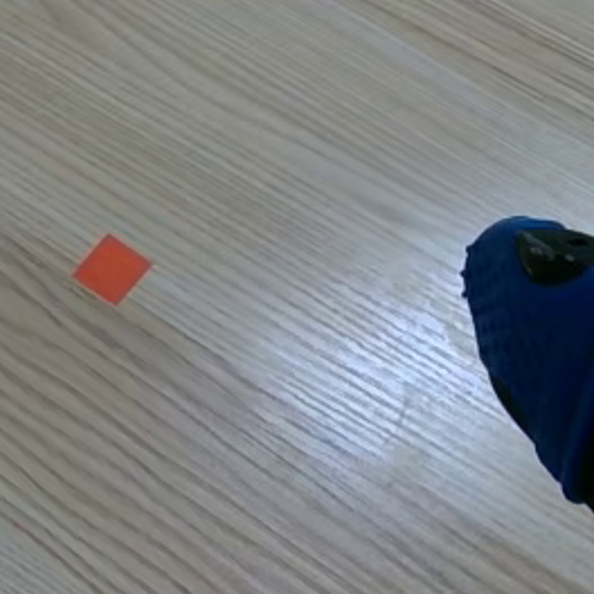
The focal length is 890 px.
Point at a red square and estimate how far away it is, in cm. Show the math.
Pixel: (113, 268)
Opposite edges: (96, 293), (127, 247)
Size in pixels = √((127 - 96)² + (293 - 247)²) = 55 px
True size ≈ 2.0 cm
Depth = focal length · true size / size in pixels = 890 · 2.0 / 55 = 32.4 cm
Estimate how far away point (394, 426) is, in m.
0.291
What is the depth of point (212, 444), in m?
0.282
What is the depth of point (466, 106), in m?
0.351
